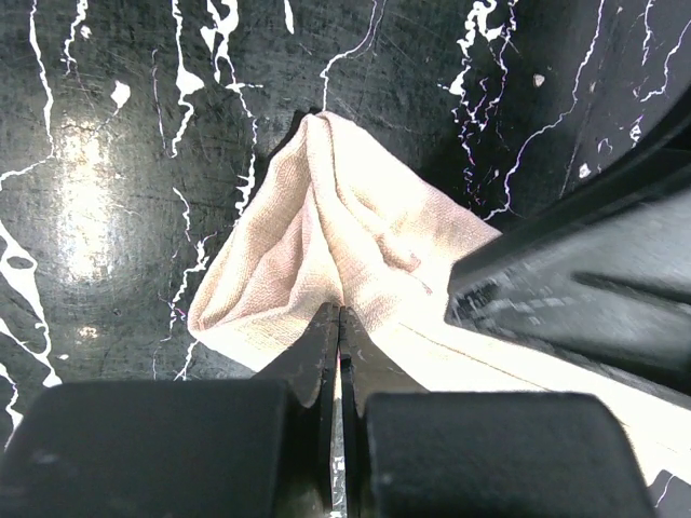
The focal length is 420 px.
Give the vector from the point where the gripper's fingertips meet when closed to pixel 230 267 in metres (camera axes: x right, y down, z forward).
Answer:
(-0.040, -0.018, 0.003)

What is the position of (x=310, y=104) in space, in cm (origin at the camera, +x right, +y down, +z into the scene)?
(-1.3, -5.6, 14.8)

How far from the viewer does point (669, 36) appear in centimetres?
17.9

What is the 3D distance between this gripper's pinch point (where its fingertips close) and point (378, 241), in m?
0.032

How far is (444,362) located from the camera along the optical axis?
0.192 metres

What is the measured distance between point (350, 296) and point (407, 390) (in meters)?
0.072

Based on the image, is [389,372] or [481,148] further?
[481,148]

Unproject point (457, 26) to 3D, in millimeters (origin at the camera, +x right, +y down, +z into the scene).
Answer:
(41, -87, 153)

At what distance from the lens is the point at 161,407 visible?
0.106 ft

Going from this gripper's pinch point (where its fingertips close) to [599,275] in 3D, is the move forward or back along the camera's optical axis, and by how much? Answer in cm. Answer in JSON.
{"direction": "back", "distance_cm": 4.1}

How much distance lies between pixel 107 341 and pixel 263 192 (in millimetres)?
81

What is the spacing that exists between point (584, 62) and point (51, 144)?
201mm

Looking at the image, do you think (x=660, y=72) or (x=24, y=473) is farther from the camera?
(x=660, y=72)

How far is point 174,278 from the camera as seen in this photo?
15.5cm

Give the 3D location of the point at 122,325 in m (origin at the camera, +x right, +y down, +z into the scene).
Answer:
(-0.084, 0.023, 0.156)

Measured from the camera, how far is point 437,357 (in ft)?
0.620

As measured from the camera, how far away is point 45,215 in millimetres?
137

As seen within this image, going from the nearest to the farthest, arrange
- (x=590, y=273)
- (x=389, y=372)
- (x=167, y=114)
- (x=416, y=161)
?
1. (x=389, y=372)
2. (x=590, y=273)
3. (x=167, y=114)
4. (x=416, y=161)

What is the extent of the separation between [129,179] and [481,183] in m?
0.135

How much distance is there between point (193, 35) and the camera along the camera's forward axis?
0.132 meters

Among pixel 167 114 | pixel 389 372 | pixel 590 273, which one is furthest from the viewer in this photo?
pixel 167 114

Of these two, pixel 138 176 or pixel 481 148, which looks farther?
pixel 481 148

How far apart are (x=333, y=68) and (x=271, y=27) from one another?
0.024 m

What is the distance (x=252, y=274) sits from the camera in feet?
0.502

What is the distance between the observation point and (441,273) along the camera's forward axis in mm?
169

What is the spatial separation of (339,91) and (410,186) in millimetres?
43

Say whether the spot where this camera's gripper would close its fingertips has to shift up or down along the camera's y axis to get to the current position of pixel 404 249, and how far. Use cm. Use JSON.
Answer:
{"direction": "up", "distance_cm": 2.4}
